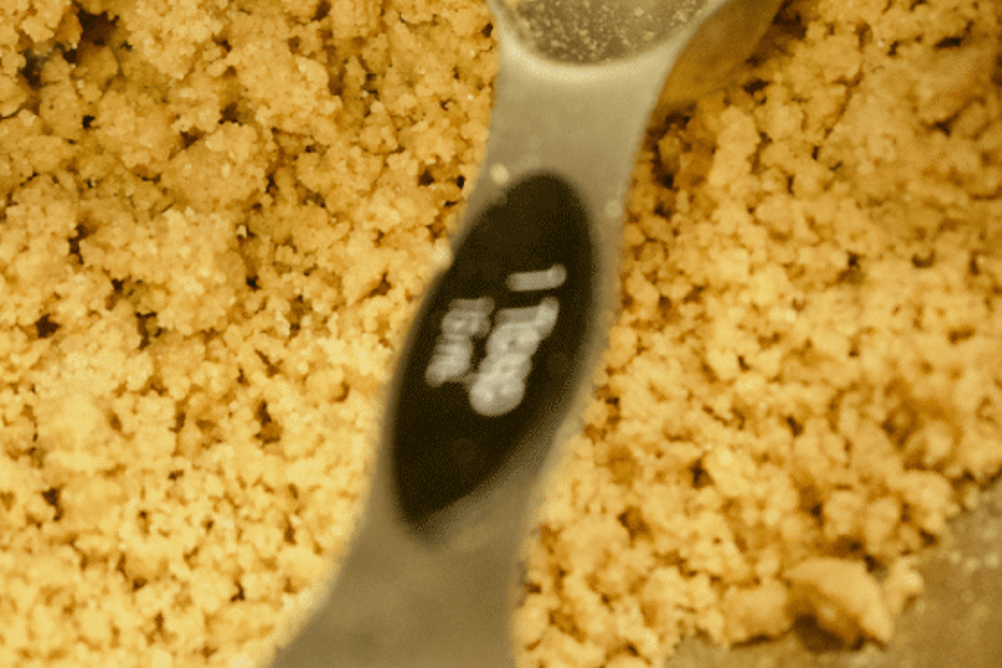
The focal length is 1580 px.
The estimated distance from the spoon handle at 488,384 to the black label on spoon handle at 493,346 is 0.4 centimeters.
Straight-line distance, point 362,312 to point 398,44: 3.2 centimeters.
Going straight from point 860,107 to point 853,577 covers 4.9 centimeters.
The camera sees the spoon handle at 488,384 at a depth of 15.7 centimeters.
